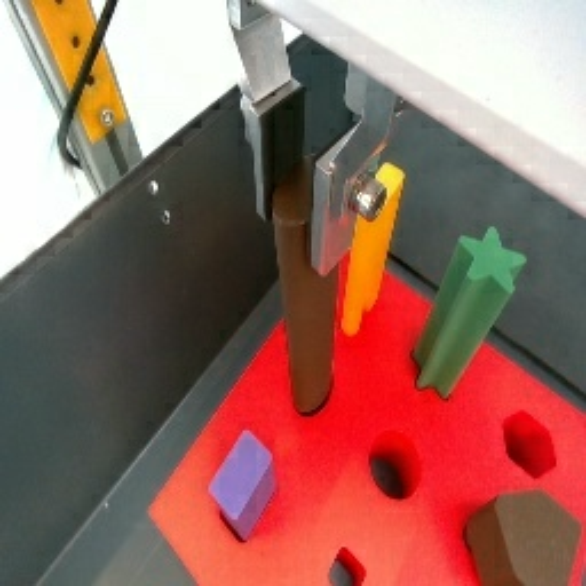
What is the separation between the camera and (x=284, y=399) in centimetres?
26.8

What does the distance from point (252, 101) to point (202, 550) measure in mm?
202

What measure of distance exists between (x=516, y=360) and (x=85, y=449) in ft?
1.218

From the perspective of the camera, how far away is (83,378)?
0.249 m

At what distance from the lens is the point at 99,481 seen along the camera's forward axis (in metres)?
0.277

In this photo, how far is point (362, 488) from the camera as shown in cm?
23.8

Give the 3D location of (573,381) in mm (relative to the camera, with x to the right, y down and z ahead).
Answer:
(254, 59, 313)

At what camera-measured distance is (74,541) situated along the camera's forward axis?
271mm

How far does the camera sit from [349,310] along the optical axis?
0.900 feet

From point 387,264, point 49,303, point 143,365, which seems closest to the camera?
point 49,303

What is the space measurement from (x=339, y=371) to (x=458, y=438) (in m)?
0.090

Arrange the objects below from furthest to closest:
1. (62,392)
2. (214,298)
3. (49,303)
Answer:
(214,298)
(62,392)
(49,303)

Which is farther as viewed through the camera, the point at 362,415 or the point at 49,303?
the point at 362,415

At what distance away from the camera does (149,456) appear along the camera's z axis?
0.299 metres

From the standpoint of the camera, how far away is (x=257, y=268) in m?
0.356

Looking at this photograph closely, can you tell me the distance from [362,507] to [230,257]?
188mm

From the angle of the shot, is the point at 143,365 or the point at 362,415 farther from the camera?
the point at 143,365

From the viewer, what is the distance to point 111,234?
0.785 feet

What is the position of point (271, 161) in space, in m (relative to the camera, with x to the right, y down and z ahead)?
(-0.006, -0.038, 0.138)

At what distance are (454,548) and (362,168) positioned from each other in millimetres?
200

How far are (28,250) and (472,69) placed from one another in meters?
0.329

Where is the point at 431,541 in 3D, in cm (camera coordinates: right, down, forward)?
(9.1, 11.7, 22.3)

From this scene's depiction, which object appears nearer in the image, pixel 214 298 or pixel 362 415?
pixel 362 415
